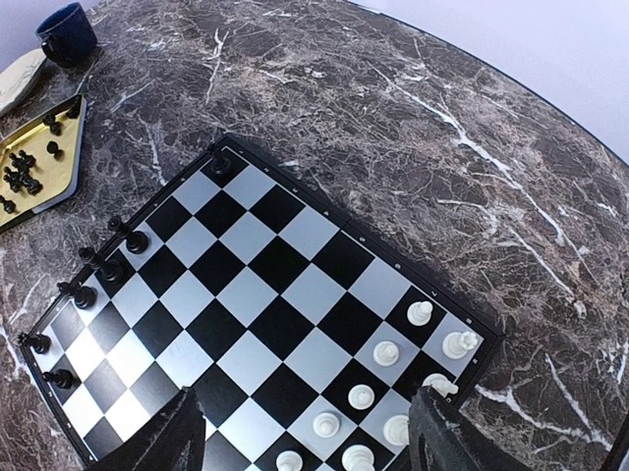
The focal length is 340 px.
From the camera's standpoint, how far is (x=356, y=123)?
1.005ft

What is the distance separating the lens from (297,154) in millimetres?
295

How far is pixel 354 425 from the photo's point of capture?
0.184 metres

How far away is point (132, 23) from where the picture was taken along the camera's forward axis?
1.515ft

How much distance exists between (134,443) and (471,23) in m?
0.497

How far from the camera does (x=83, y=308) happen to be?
22.5 centimetres

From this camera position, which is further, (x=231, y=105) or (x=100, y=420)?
(x=231, y=105)

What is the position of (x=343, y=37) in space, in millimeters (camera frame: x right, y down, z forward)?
(48, -250, 373)

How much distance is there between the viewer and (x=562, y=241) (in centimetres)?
23.9

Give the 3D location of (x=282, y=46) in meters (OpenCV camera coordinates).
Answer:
(-0.029, -0.235, 0.372)

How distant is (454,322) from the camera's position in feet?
0.678

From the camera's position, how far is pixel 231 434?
185mm

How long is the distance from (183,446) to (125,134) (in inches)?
13.66

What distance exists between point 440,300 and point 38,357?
1.059 ft

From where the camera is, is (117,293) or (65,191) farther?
(65,191)

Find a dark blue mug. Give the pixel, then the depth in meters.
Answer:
(66,33), 0.368 meters

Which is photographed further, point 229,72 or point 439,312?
point 229,72

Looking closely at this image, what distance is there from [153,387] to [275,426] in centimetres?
8.8
